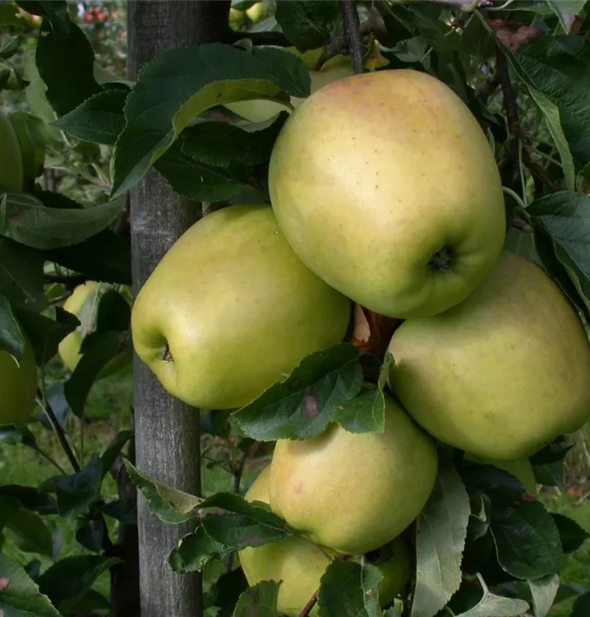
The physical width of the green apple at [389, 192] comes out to 0.079 m.
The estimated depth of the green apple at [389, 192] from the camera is 0.380 m.
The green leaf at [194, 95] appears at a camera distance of 0.388 m.
